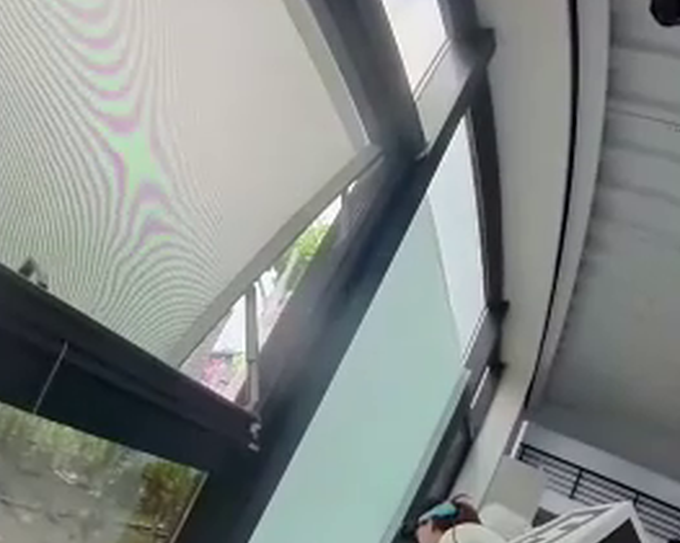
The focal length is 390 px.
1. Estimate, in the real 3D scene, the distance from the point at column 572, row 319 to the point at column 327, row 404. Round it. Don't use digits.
Two hundred fifty-six centimetres
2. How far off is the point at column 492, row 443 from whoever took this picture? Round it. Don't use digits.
Two hundred ninety-five centimetres
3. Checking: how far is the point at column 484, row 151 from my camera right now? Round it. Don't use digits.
One hundred seventy-seven centimetres
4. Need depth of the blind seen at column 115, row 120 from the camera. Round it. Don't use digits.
Sixty-two centimetres
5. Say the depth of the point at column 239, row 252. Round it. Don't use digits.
Ninety centimetres
